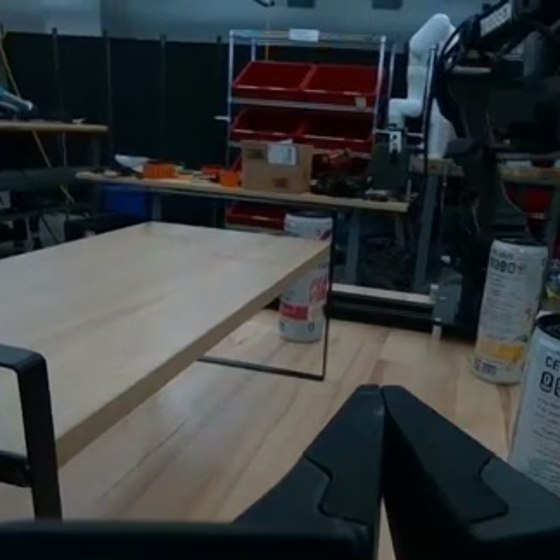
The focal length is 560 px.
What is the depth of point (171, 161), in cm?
380.0
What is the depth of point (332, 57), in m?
3.601
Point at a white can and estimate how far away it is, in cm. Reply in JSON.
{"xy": [515, 265], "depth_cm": 57.9}
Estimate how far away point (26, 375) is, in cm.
16.6
